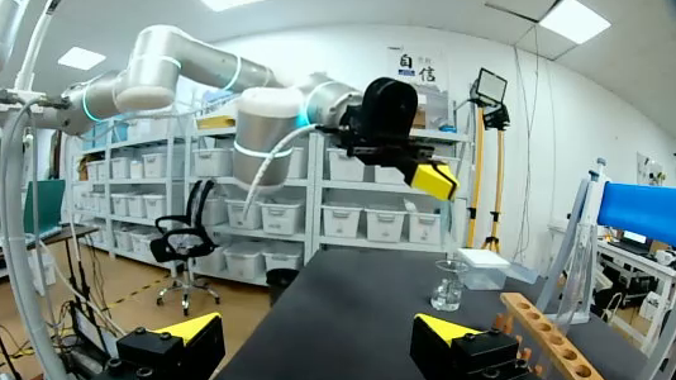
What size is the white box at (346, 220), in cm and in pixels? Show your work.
Real size: about 26.0 cm
Endpoints: (323, 219), (359, 222)
Size in pixels = sqrt((359 - 323)^2 + (222 - 219)^2) = 36 px
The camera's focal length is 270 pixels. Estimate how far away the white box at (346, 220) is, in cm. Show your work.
Distance from the camera = focal length * real size / size in pixels = 270 * 26.0 / 36 = 195.0 cm
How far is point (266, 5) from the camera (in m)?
1.872
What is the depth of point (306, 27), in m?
2.245
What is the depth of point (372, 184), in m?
1.879
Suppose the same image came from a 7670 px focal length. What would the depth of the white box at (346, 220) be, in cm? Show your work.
Distance from the camera = focal length * real size / size in pixels = 7670 * 26.0 / 36 = 5539.4 cm
